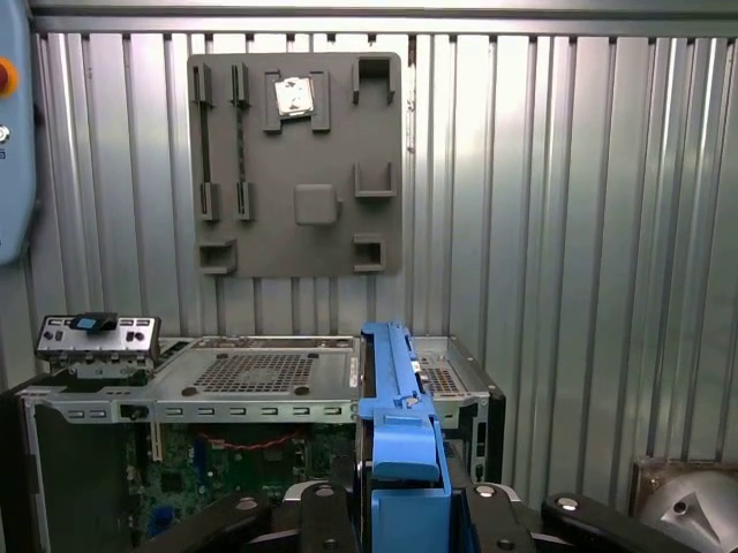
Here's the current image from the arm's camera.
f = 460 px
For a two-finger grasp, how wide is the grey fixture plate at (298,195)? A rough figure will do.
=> 21 cm
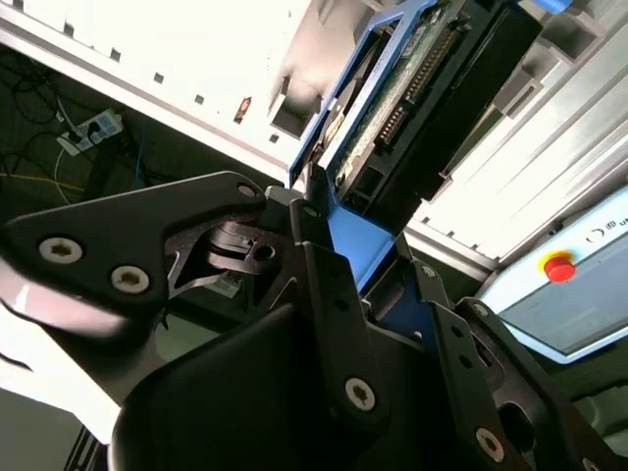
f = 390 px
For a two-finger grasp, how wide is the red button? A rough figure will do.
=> 3 cm
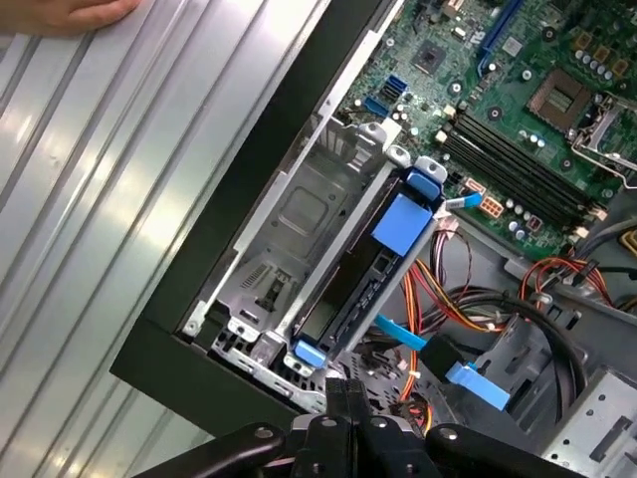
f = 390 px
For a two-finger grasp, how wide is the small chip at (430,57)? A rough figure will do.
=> 2 cm
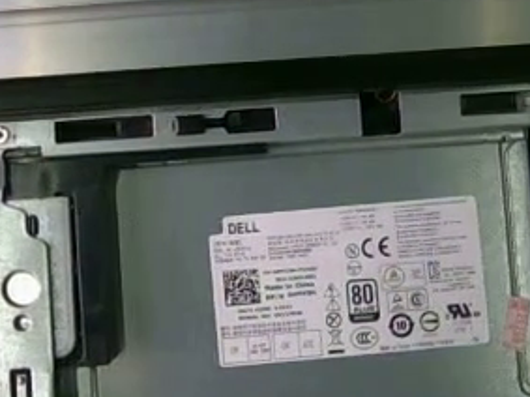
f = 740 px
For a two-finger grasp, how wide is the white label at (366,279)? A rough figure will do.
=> 4 cm
